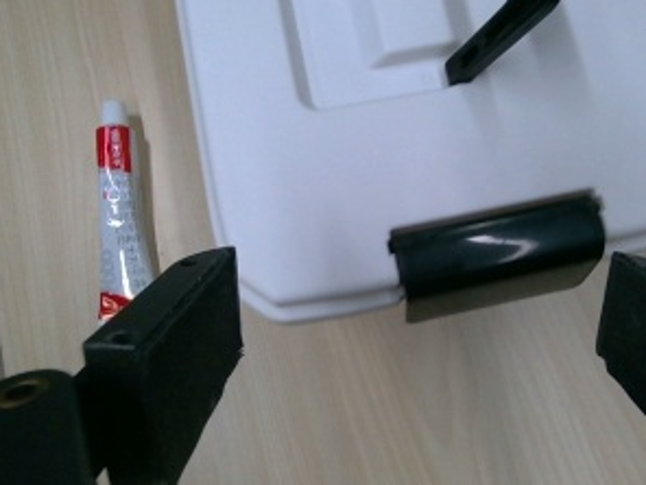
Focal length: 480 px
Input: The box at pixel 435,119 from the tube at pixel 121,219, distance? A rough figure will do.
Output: Around 0.21 metres, point to point.
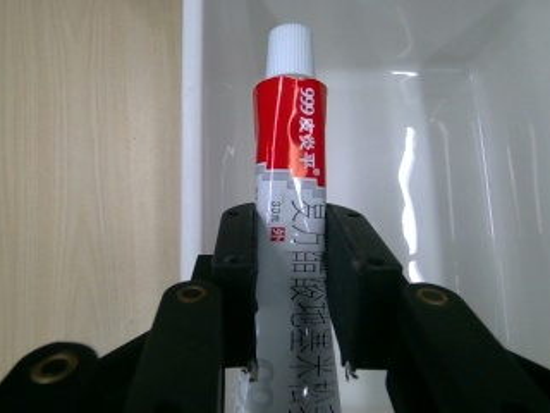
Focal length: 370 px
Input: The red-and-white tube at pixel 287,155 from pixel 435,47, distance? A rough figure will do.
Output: Around 0.20 metres, point to point.
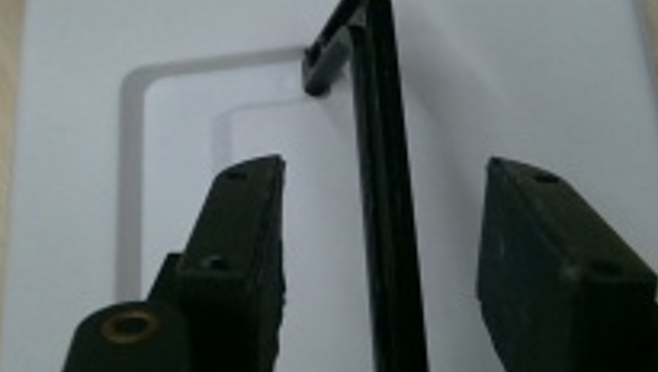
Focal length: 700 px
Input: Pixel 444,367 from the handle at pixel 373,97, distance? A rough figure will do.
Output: Around 0.08 metres, point to point.
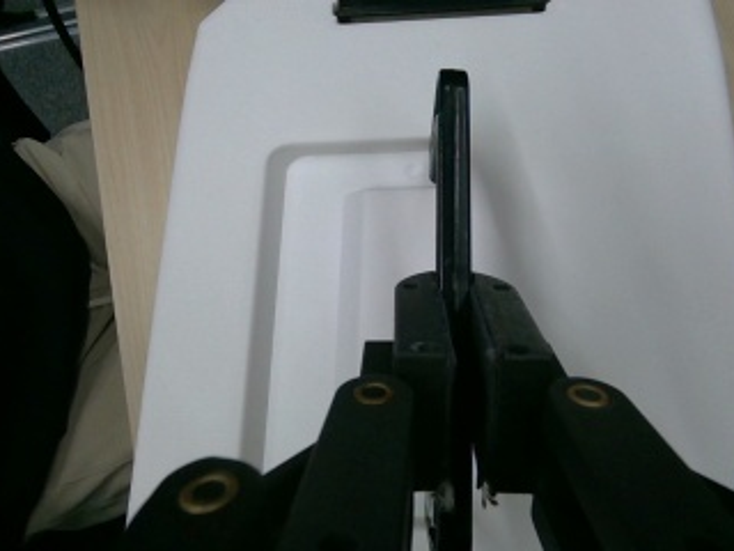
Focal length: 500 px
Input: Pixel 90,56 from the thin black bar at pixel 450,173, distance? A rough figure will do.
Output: Around 0.46 metres, point to point.
